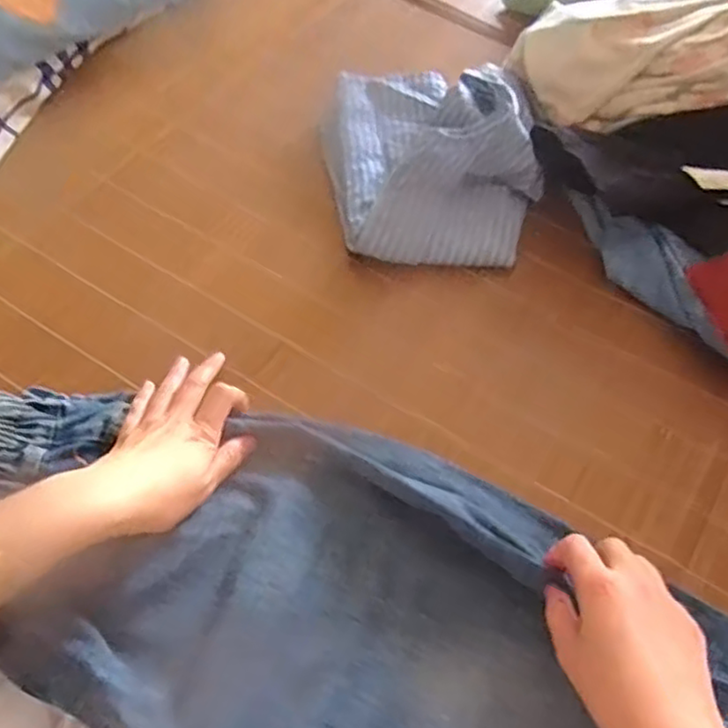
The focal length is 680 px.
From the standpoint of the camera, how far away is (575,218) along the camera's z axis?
61.7cm

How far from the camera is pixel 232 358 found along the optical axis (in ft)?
1.78

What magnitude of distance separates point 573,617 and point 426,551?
0.355 ft

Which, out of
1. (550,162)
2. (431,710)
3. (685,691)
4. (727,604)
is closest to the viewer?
(685,691)

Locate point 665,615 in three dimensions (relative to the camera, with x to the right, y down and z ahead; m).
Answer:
(0.162, 0.135, 0.366)

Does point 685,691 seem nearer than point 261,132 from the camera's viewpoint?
Yes

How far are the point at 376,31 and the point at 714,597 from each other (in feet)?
2.15

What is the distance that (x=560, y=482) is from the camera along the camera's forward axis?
1.672ft

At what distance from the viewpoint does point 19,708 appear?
0.43m

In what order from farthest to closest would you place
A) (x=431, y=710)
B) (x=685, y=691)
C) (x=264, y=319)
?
1. (x=264, y=319)
2. (x=431, y=710)
3. (x=685, y=691)

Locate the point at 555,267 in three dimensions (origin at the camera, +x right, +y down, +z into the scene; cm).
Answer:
(16.9, -8.5, 60.2)

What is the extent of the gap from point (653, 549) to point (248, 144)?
50.7 centimetres

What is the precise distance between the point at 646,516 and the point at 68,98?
25.66 inches

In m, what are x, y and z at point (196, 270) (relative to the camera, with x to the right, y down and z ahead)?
(-0.145, -0.082, 0.593)

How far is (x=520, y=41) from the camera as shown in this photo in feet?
2.20

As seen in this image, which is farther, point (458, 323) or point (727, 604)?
point (458, 323)

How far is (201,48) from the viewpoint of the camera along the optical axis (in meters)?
0.73

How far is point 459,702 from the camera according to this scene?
1.334ft

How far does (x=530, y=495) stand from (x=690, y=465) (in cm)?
12.3

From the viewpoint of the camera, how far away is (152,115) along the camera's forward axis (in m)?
0.67

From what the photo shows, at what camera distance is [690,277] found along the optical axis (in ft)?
1.79

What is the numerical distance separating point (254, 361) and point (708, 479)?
35.5 cm

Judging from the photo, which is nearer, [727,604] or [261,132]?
[727,604]
